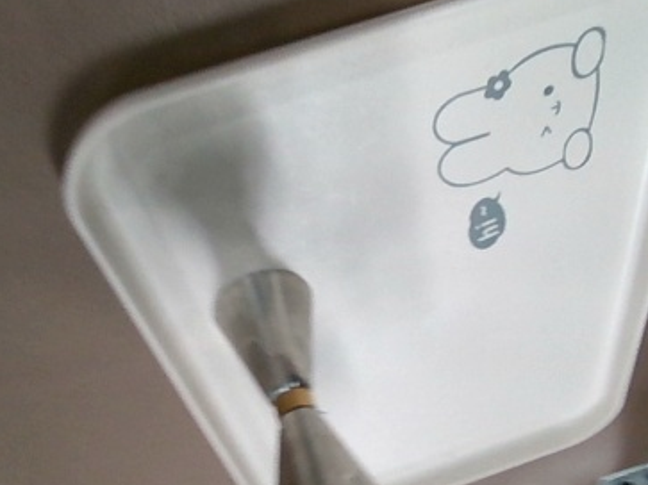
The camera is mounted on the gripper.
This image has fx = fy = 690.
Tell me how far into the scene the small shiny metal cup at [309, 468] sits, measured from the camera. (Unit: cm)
20.0 centimetres
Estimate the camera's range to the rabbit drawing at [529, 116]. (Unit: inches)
9.9 inches
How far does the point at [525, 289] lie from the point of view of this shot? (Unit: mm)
318 millimetres
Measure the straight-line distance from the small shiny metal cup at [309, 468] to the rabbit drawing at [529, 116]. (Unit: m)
0.145 metres
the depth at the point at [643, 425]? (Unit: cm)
45.6 centimetres
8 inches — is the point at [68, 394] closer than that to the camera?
no
